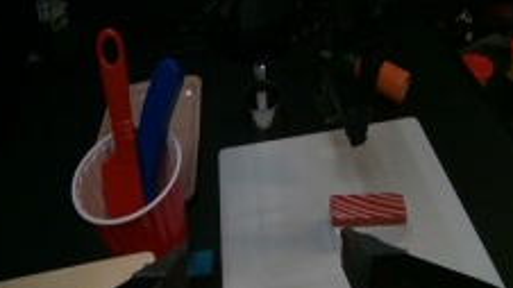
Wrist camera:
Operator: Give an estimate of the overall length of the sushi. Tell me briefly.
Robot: It measures roughly 75 mm.
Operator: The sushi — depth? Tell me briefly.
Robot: About 364 mm.
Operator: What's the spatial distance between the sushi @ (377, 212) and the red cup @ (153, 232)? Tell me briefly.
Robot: Looks like 222 mm.
